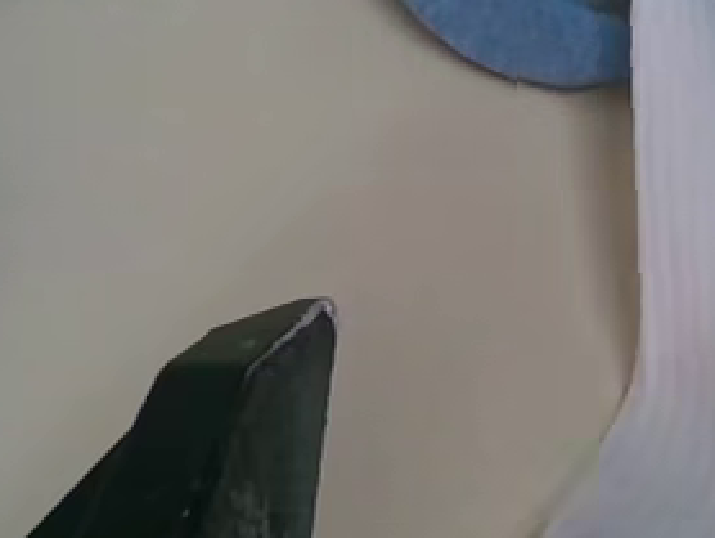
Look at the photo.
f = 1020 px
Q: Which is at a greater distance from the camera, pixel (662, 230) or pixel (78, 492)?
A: Pixel (662, 230)
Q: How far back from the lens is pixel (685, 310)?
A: 6.6 inches
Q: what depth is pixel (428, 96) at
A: 8.4 inches
